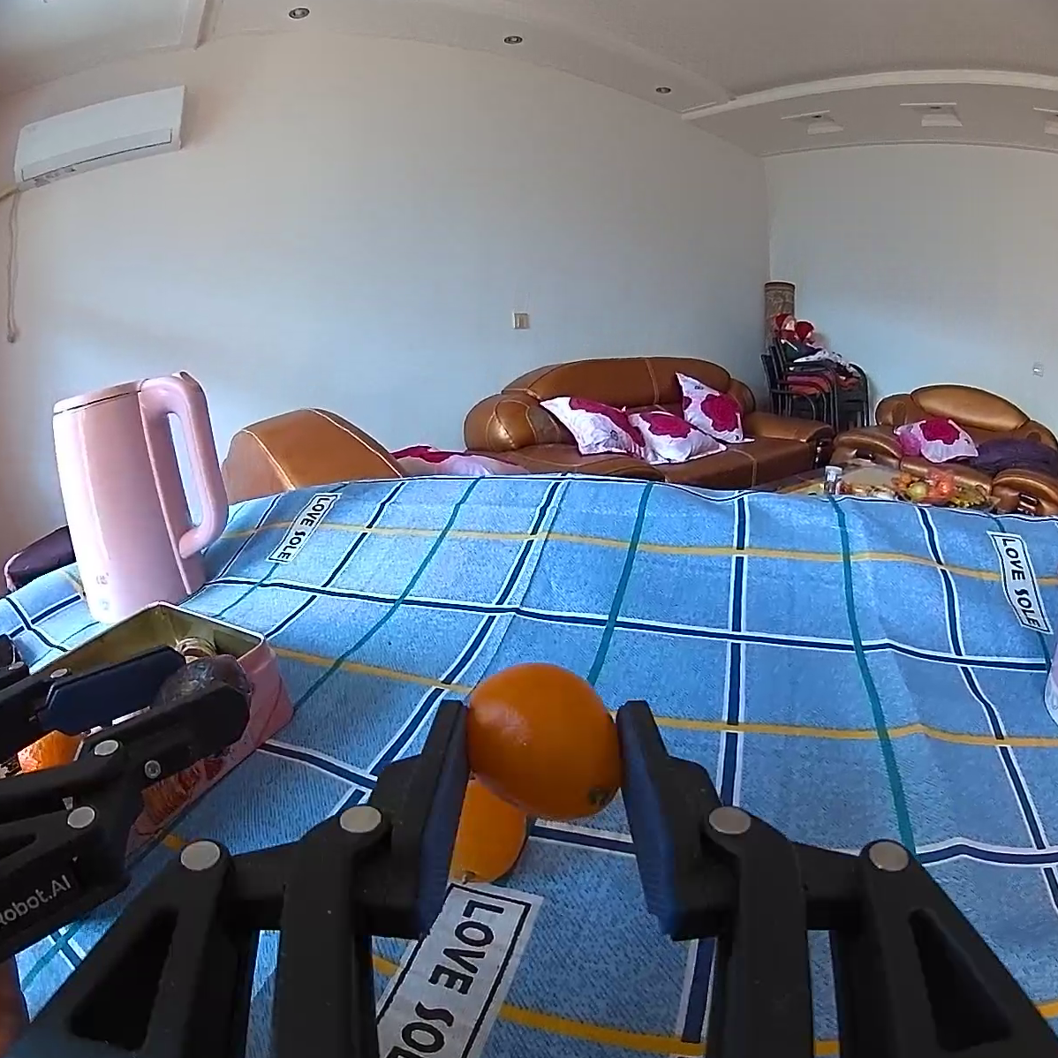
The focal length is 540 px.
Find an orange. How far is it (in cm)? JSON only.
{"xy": [544, 746], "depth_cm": 10.7}
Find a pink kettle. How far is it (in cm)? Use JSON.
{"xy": [137, 543], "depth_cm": 39.4}
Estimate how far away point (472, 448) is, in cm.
258.0
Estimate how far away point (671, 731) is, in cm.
24.9
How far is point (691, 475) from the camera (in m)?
2.33
